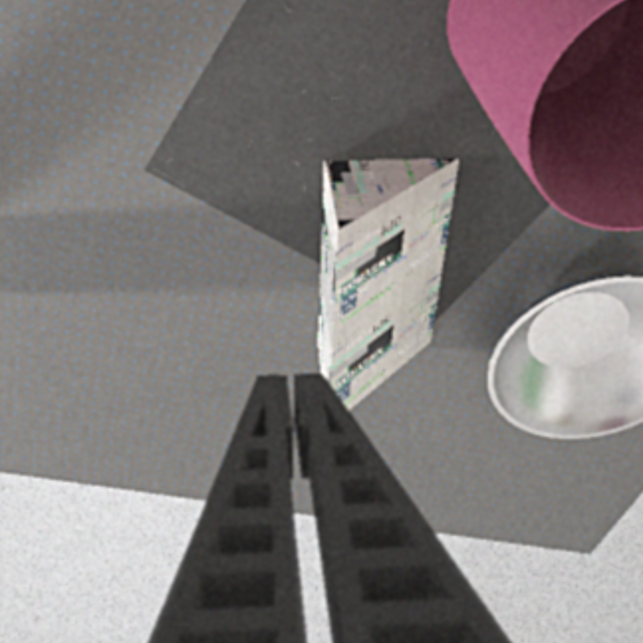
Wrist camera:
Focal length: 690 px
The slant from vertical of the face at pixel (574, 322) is 90°.
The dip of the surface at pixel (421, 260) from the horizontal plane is 44°.
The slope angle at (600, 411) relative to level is 50°.
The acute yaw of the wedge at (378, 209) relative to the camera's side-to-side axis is 88°.
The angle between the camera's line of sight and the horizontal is 50°.
